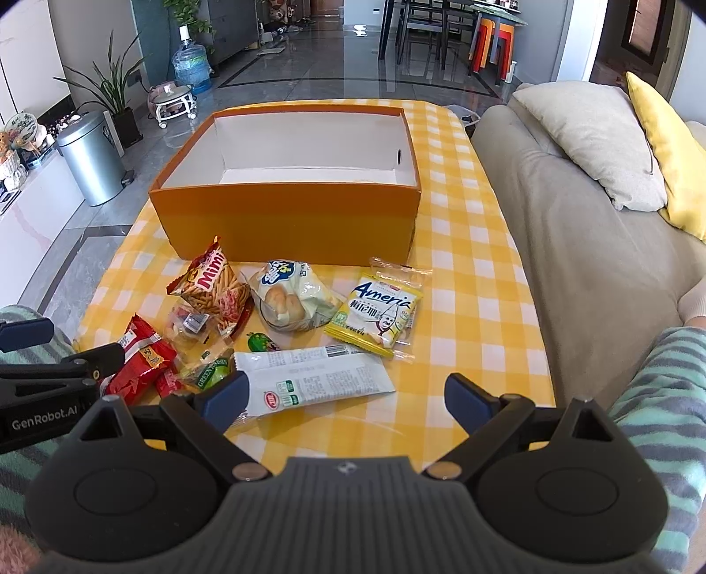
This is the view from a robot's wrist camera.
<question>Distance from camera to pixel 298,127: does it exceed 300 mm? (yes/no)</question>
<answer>Yes</answer>
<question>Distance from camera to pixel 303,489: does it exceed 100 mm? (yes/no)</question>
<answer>No</answer>
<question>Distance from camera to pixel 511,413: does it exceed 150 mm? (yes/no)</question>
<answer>No</answer>
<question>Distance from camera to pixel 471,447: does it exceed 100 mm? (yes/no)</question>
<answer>No</answer>
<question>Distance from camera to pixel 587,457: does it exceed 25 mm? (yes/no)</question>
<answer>Yes</answer>
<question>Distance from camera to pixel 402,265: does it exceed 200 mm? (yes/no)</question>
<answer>Yes</answer>
